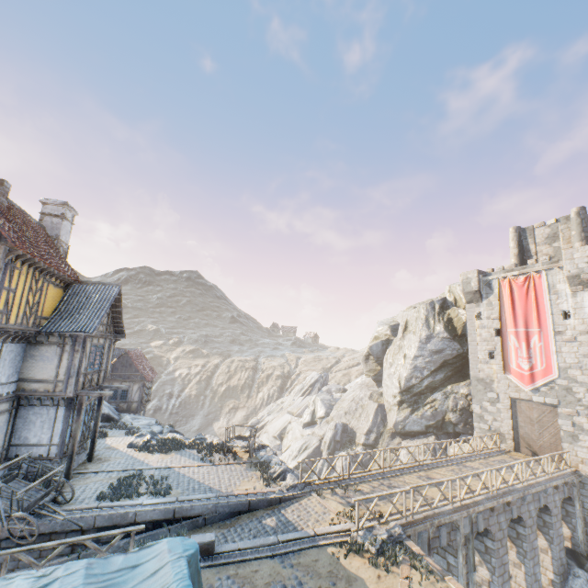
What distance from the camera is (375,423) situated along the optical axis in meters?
34.3

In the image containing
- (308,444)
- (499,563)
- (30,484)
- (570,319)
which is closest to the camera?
(30,484)

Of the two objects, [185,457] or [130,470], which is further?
[185,457]

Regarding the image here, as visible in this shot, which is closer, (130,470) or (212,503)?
(212,503)

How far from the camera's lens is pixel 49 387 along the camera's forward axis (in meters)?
14.0

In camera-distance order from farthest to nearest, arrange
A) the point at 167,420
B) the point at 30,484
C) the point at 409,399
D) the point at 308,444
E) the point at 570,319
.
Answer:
the point at 167,420
the point at 308,444
the point at 409,399
the point at 570,319
the point at 30,484

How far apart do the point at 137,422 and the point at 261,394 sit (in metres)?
36.6

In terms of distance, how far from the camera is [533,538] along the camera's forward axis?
1611 centimetres

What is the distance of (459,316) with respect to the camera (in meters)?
30.0

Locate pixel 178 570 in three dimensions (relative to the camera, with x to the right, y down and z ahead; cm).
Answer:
(-183, 438, 466)

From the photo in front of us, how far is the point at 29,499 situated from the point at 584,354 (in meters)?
31.0

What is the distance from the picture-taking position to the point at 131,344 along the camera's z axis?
7369 cm

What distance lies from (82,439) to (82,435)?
12.7 inches

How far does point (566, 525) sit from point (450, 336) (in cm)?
1505

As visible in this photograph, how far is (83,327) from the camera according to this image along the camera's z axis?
14.6 metres

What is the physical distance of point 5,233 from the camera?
10.8m

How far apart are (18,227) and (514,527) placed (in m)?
29.4

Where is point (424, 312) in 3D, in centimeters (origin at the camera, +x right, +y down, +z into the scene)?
(1437, 208, 3250)

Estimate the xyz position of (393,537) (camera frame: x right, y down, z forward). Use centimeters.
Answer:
(364, 887, 1073)

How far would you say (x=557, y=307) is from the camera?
21312mm

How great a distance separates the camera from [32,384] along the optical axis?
13.9m

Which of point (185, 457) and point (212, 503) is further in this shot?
point (185, 457)

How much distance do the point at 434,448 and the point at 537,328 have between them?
14.2 m
